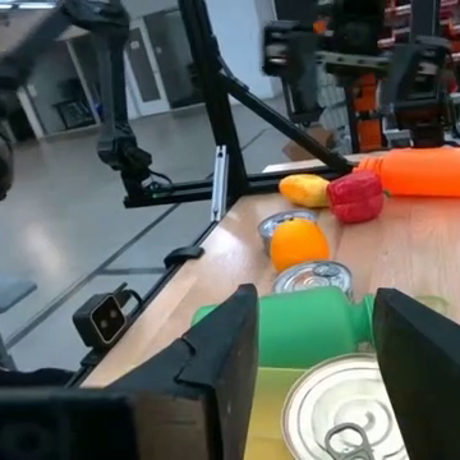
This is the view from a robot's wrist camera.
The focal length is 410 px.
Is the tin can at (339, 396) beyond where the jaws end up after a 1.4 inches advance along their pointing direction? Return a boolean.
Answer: True
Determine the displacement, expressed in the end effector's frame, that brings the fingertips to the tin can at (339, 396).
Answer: 27 millimeters to the right, 115 millimeters down, 91 millimeters forward
